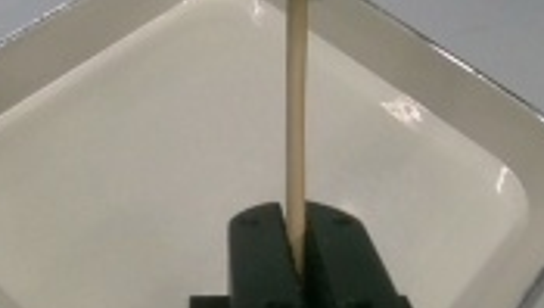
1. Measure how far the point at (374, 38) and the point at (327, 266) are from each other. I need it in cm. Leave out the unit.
15.3
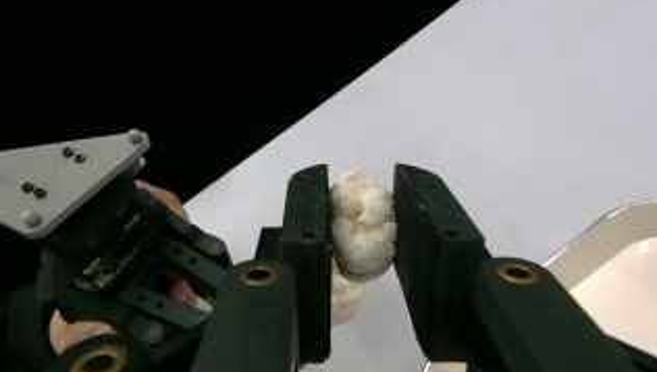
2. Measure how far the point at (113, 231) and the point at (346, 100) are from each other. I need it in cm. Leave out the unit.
31.4
